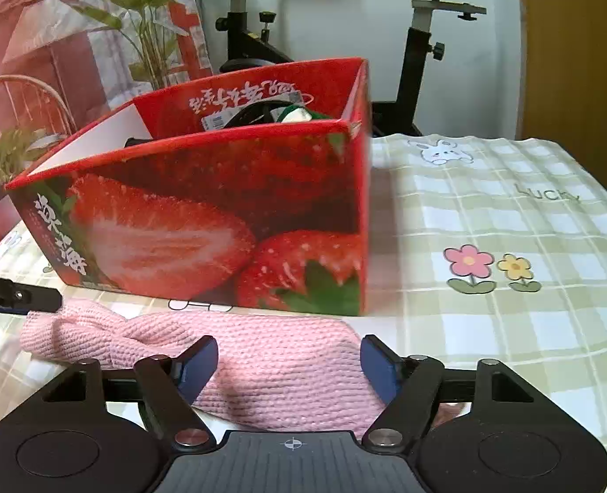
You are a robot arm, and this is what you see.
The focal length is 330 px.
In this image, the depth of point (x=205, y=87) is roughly fourteen inches.
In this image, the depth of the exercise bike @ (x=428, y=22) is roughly twenty-seven inches.
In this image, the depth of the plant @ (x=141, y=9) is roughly twenty-five inches.
